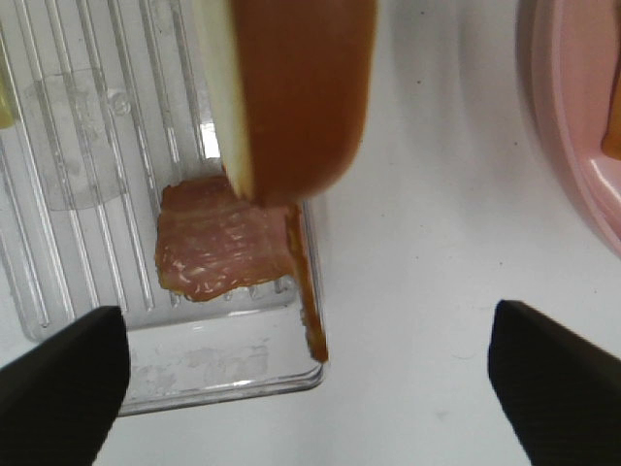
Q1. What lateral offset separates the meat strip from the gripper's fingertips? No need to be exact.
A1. 31 mm to the left.

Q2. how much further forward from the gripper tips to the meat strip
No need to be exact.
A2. 64 mm.

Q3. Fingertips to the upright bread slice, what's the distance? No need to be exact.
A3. 75 mm.

